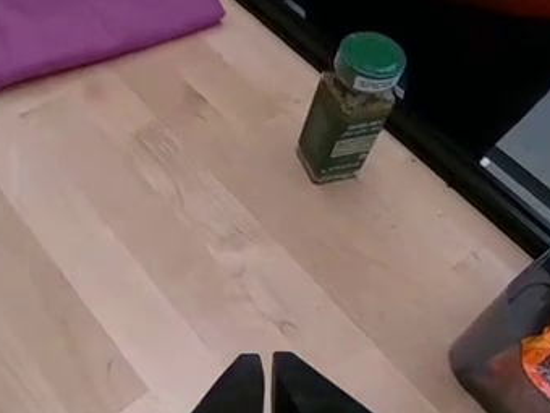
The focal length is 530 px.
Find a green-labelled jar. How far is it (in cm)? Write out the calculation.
Position in the image: (351, 102)
Opposite edges: (313, 181), (385, 36)
Size in pixels = √((385 − 313)² + (181 − 36)²) = 162 px
Actual size ≈ 11.4 cm
Depth = focal length × actual size / size in pixels = 530 × 11.4 / 162 = 37.3 cm
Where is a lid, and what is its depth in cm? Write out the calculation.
Position in the image: (369, 60)
Opposite edges: (335, 62), (405, 62)
Size in pixels = 405 − 335 = 70 px
Actual size ≈ 4.5 cm
Depth = focal length × actual size / size in pixels = 530 × 4.5 / 70 = 34.1 cm
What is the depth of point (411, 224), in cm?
41.1
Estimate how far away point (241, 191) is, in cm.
40.9
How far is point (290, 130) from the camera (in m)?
0.447
